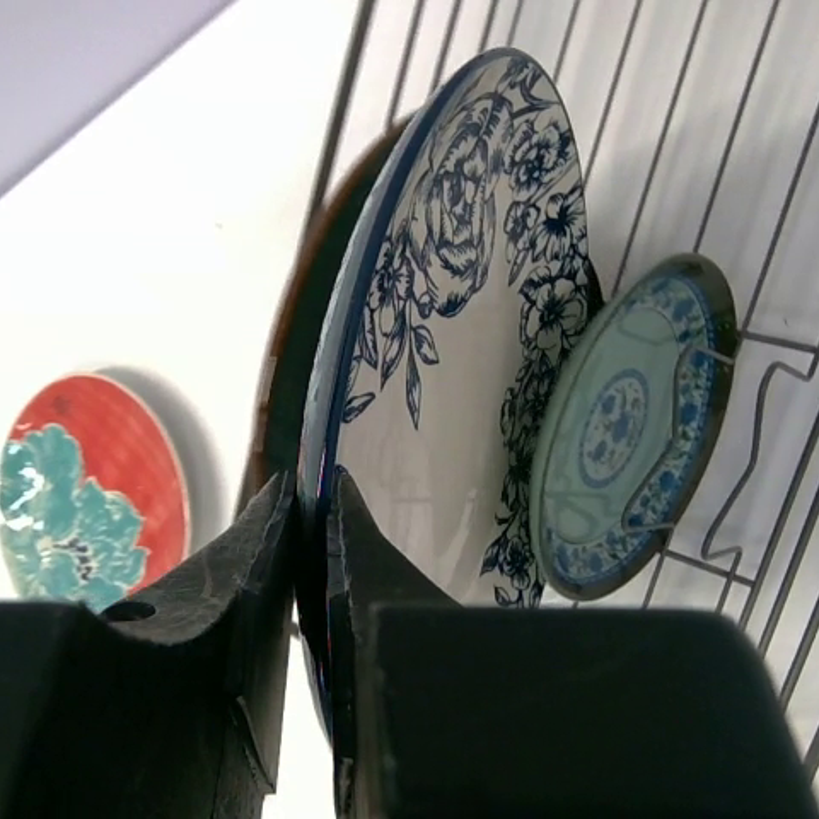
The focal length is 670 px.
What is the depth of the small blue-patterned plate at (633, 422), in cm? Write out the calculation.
Actual size ~ 14.6 cm
Edges: (566, 594), (696, 257)
Size in the image = sqrt((696 - 566)**2 + (594 - 257)**2) = 361 px
Distance from the camera = focal length * actual size / size in the image = 670 * 14.6 / 361 = 27.1 cm
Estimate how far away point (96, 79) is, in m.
0.51
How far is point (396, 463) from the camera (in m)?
0.18
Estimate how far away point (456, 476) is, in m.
0.20
